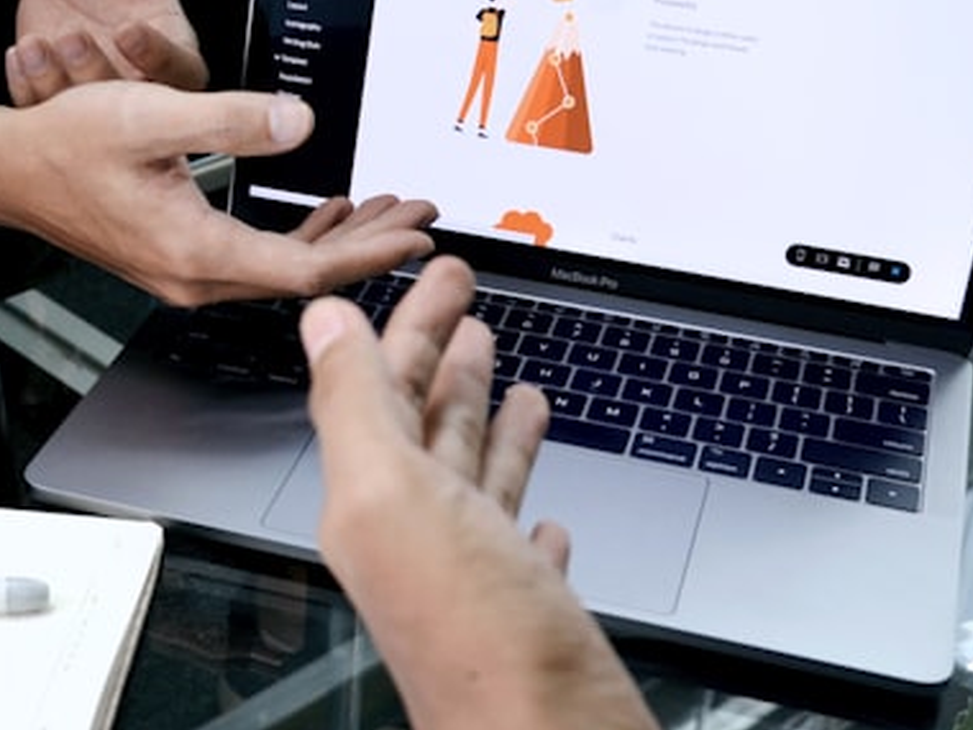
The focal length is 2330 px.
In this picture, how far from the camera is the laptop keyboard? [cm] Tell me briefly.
Relative to the camera, the laptop keyboard sits at a depth of 78.7 cm.
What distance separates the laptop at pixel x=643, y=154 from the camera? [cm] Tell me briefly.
The distance between the lens and the laptop at pixel x=643, y=154 is 79.5 cm.
